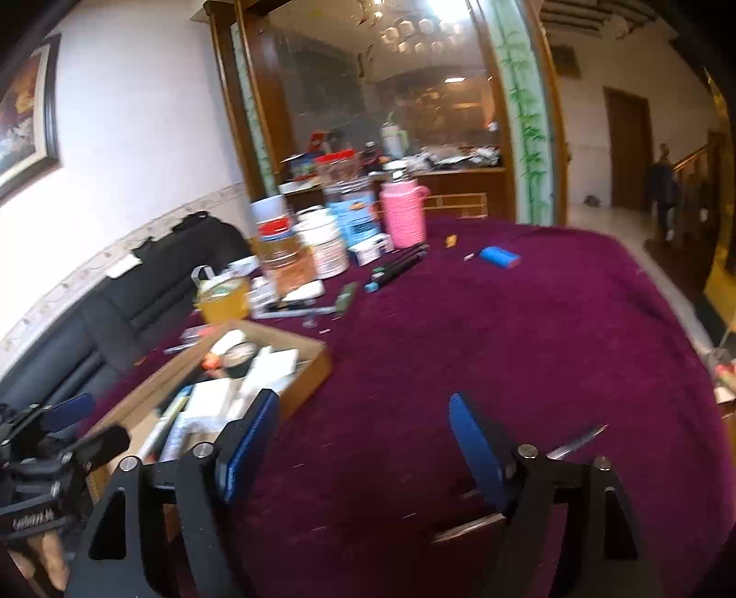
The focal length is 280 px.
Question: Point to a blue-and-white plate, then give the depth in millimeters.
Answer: blue-and-white plate not found

